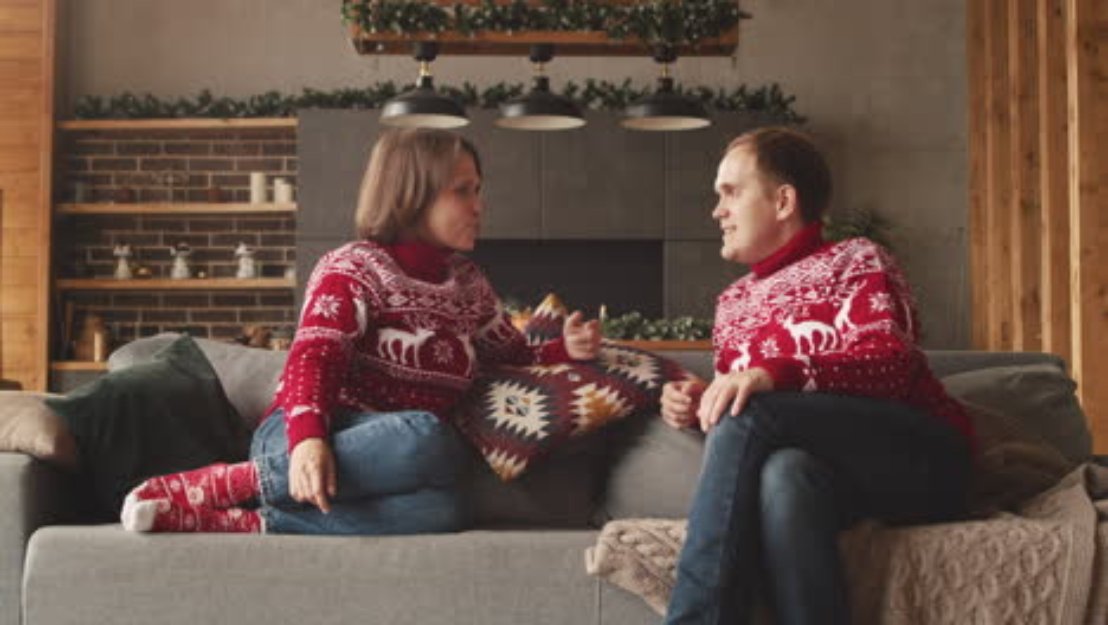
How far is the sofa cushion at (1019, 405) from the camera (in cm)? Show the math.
Edges: (942, 378), (1091, 456)
Actual size ≈ 38.3 cm
Apparent size = √((1091 - 942)² + (456 - 378)²) = 168 px
Focal length ≈ 1170 px
Depth = focal length · actual size / apparent size = 1170 · 38.3 / 168 = 266.7 cm
